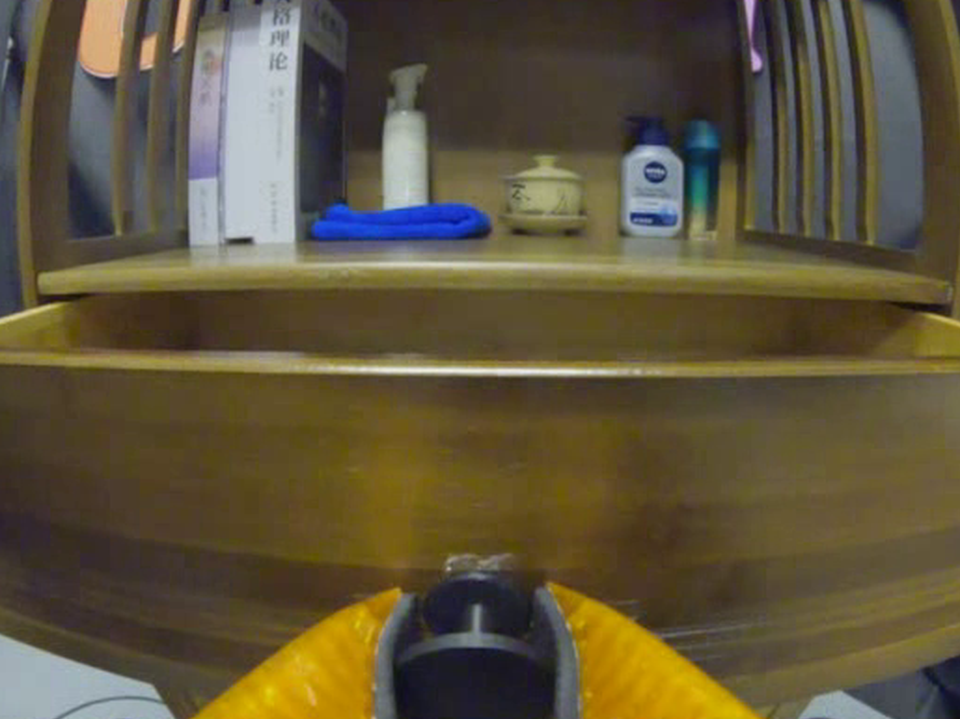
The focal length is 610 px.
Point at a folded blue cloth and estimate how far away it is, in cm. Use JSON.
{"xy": [401, 222], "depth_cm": 47.4}
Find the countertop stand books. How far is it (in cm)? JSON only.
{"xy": [261, 120], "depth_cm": 43.3}
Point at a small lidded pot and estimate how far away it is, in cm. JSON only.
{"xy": [545, 194], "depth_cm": 52.8}
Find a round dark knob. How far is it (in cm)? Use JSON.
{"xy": [470, 660], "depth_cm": 10.6}
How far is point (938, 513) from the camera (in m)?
0.152
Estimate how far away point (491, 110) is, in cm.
57.9
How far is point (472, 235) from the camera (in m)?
0.482
